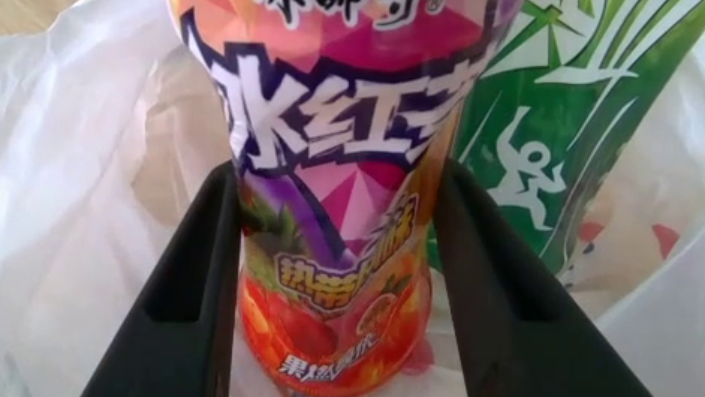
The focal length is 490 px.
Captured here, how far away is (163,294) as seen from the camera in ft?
0.272

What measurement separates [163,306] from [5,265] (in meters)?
0.093

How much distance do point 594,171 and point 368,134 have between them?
0.103m

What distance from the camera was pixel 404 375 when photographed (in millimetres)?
172

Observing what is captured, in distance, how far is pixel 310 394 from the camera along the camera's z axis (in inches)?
5.89

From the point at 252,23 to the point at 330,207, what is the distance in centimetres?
3.9

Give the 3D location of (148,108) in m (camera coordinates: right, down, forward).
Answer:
(-0.092, -0.041, 0.214)

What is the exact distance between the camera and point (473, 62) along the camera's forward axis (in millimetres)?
79

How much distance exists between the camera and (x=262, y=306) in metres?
0.131

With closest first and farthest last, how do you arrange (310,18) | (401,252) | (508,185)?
1. (310,18)
2. (401,252)
3. (508,185)

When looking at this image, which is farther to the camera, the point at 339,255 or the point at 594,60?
the point at 594,60

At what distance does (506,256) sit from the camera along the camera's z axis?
95 millimetres

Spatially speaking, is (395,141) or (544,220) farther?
(544,220)

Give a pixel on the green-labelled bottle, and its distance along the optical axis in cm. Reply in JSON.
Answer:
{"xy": [575, 90], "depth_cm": 13.3}

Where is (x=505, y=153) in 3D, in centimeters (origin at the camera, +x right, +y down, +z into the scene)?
(4.5, -1.3, 15.1)

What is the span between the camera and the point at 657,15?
0.393ft

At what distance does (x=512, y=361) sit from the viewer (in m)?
0.079

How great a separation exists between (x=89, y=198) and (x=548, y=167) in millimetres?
157
